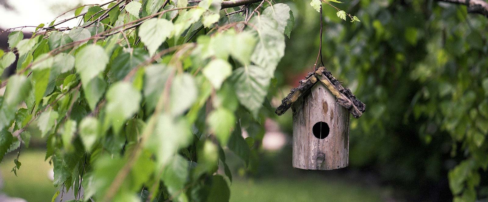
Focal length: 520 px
Input: What depth does the camera see the hanging wire at?
A) 82 cm B) 133 cm C) 51 cm
Output: A) 82 cm
Input: Find the distance between the sunlit leaf @ <121, 106> and the camera.
A) 52 cm B) 95 cm C) 29 cm
Output: A) 52 cm
Input: How far off is the birdhouse roof @ <330, 85> from whoever took this picture?
A) 87 cm B) 30 cm C) 18 cm D) 51 cm
Output: A) 87 cm
